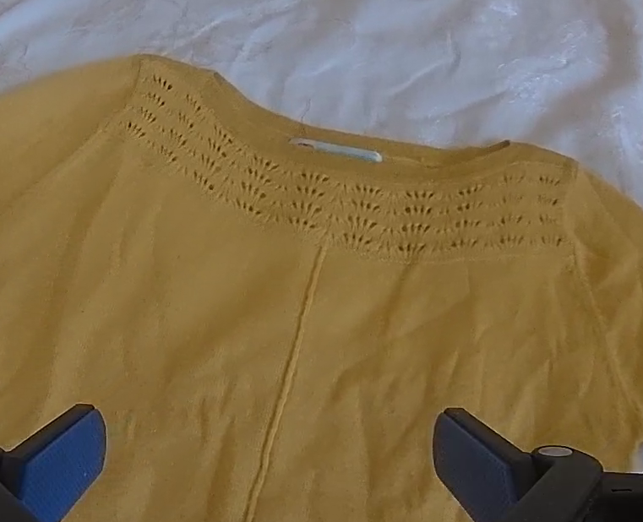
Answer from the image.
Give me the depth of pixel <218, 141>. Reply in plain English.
Pixel <218, 141> has a depth from the camera of 0.393m.

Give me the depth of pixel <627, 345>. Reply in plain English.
Pixel <627, 345> has a depth from the camera of 0.344m.

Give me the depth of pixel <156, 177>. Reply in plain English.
Pixel <156, 177> has a depth from the camera of 0.371m.

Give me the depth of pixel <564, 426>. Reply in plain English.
Pixel <564, 426> has a depth from the camera of 0.316m.

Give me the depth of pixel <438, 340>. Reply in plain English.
Pixel <438, 340> has a depth from the camera of 0.335m.

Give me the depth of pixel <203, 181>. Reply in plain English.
Pixel <203, 181> has a depth from the camera of 0.375m.

